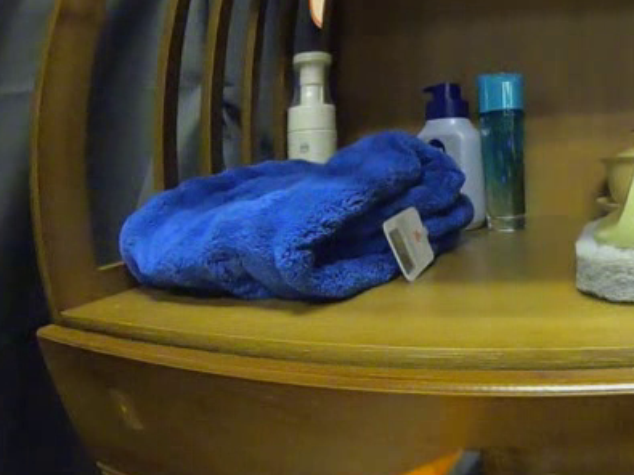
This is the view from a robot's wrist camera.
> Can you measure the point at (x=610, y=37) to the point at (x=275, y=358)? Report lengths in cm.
~47.0 centimeters
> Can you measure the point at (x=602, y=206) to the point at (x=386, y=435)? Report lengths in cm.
~34.4 centimeters
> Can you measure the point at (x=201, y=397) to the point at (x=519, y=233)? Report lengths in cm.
~30.6 centimeters
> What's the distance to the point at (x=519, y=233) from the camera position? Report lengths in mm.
~407 millimeters
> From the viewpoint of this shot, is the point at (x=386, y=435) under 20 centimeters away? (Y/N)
Y
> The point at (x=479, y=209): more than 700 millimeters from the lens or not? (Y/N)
N
